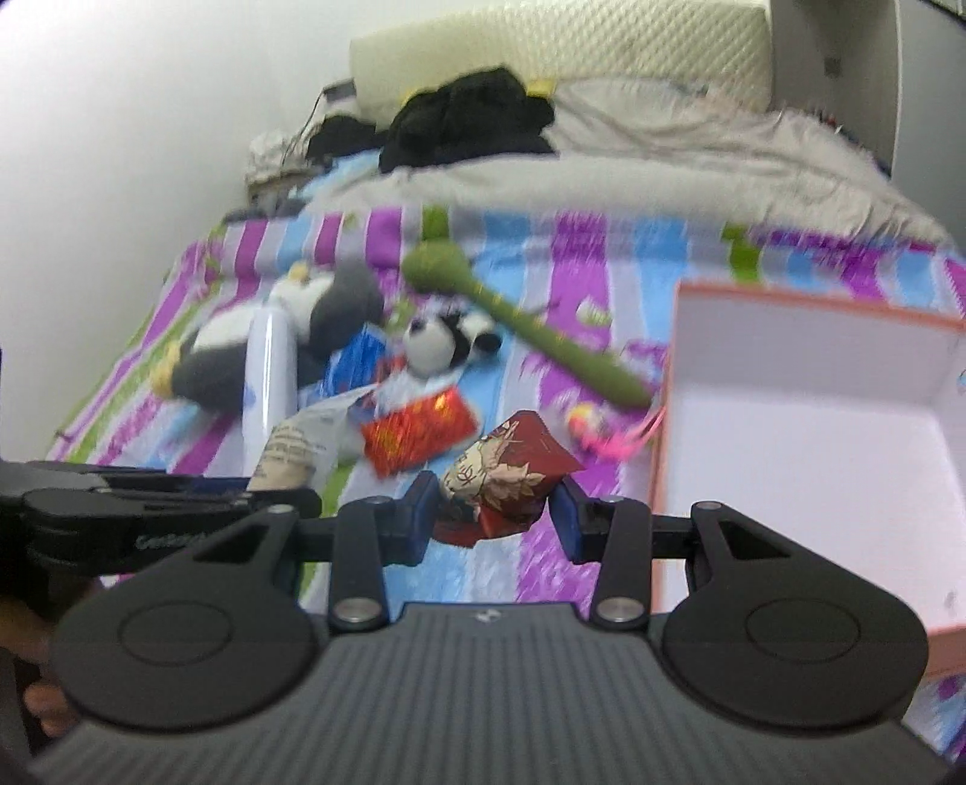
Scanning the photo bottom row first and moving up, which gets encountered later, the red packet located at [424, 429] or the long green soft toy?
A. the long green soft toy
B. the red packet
A
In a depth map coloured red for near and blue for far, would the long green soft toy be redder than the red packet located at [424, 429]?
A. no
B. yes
A
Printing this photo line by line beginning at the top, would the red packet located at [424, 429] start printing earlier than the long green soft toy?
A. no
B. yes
A
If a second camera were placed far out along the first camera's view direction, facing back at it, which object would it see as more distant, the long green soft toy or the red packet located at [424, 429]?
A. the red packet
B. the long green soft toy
A
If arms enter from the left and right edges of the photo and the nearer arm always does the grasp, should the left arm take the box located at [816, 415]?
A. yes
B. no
B
